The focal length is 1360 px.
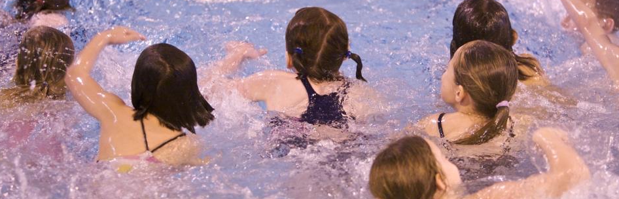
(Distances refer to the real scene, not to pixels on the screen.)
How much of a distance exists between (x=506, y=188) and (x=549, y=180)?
19cm

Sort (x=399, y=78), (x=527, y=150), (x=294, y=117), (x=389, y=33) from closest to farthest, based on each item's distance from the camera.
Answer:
(x=527, y=150) < (x=294, y=117) < (x=399, y=78) < (x=389, y=33)

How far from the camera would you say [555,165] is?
471 centimetres

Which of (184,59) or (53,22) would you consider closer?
(184,59)

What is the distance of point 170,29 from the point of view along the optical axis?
33.5ft

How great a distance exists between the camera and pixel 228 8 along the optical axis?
11.3 meters

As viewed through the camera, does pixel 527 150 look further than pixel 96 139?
No

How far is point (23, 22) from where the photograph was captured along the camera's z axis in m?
9.39

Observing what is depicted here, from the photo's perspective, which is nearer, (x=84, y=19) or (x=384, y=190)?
(x=384, y=190)

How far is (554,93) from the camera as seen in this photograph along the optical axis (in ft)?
24.7

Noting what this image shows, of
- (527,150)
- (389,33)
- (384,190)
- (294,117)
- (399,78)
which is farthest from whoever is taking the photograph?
(389,33)

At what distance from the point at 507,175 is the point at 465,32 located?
4.69ft

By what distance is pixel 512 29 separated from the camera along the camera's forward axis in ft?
23.8

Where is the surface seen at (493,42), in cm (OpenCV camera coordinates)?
(93, -29, 690)

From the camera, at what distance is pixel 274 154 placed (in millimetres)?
6435

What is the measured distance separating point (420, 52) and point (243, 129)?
297 cm

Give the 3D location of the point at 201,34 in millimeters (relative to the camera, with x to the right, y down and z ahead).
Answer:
(-802, -482, 10067)

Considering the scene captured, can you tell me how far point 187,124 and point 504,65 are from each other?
1381mm

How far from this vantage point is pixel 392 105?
25.4 ft

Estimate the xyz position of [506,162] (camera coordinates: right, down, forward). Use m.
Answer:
(0.87, 0.28, 5.98)

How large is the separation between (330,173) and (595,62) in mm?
3685

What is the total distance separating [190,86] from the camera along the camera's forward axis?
5706mm

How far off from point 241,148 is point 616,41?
3.86 meters
